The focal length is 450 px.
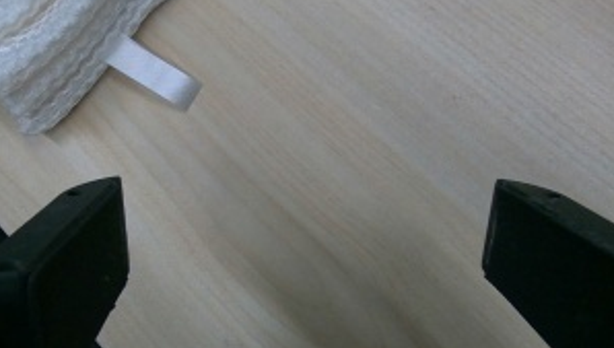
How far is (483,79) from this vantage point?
13.9 centimetres

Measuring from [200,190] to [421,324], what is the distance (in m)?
0.078

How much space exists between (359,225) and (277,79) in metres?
0.053

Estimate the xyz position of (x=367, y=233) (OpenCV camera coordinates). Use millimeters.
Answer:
(18, 18, 138)

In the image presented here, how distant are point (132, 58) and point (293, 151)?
0.063m

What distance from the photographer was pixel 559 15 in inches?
5.45

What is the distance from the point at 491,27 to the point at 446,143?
0.038 metres

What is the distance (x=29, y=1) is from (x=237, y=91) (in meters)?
0.073

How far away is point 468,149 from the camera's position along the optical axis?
137 mm

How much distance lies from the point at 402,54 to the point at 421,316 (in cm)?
7.9

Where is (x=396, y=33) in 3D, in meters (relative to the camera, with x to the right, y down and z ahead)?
(0.028, -0.044, 0.142)

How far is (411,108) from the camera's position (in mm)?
140

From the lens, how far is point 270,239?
0.140 metres

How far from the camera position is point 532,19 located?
0.139 meters

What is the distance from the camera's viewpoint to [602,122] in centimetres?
13.5

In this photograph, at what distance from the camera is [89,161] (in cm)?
14.7

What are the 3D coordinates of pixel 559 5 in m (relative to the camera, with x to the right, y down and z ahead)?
(0.074, -0.050, 0.139)

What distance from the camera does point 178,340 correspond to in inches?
5.50
